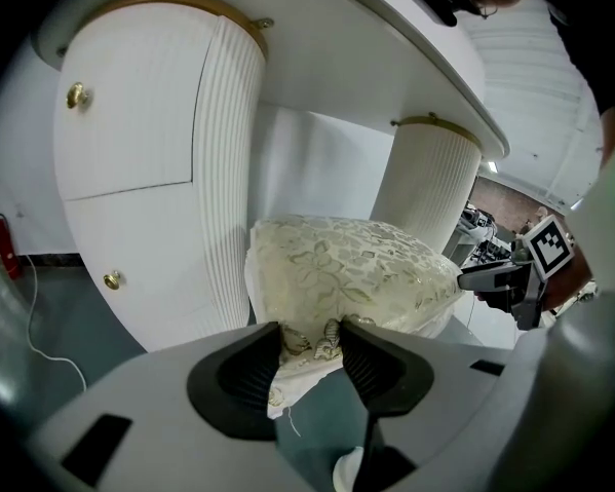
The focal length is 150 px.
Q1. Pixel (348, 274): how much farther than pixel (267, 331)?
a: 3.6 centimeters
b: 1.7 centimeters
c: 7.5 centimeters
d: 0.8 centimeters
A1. a

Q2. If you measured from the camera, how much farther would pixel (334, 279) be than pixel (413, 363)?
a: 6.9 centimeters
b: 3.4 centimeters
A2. a

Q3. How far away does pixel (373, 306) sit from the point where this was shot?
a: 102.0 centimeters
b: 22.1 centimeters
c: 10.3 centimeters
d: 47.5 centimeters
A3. c

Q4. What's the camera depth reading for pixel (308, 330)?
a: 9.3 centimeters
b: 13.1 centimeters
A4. a

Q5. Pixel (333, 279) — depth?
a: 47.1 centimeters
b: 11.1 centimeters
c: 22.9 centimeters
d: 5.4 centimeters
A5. b

